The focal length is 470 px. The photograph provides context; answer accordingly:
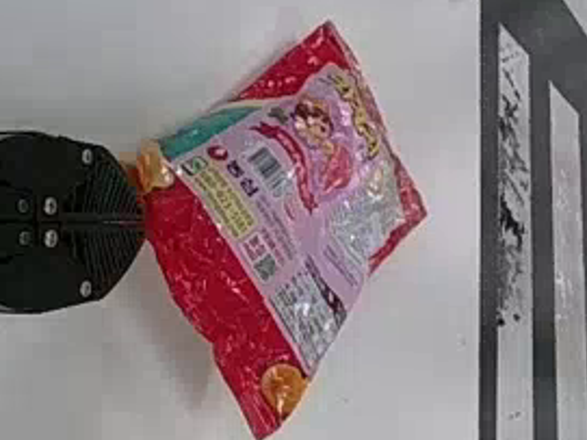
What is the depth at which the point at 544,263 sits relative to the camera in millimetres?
2668

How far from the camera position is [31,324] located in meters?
0.23

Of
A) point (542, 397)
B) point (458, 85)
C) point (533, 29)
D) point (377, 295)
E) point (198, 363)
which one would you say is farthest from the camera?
point (533, 29)

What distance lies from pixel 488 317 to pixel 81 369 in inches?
85.62

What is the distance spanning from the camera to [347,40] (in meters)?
0.41

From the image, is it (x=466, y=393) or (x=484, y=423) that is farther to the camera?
(x=484, y=423)

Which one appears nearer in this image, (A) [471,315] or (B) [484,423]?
(A) [471,315]

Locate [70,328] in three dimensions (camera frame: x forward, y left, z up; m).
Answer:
(0.236, 0.113, -0.055)

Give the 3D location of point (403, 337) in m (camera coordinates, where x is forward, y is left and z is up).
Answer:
(0.421, -0.098, -0.105)

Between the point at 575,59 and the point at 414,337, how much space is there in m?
3.90

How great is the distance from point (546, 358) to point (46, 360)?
283.5cm

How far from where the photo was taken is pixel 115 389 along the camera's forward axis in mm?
246

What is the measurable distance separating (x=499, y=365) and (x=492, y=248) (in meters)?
0.54

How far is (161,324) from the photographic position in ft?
0.88

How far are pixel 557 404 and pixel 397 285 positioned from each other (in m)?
2.73

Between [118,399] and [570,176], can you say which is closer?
[118,399]

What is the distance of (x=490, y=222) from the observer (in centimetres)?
225.1

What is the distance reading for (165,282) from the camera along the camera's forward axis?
270 millimetres

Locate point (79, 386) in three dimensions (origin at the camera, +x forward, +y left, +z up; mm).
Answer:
(234, 108, -84)

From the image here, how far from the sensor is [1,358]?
214mm

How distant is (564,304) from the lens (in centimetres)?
281.3

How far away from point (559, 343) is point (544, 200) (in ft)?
2.73

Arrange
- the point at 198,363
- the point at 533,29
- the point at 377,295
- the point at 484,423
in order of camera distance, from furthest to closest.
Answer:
the point at 533,29, the point at 484,423, the point at 377,295, the point at 198,363
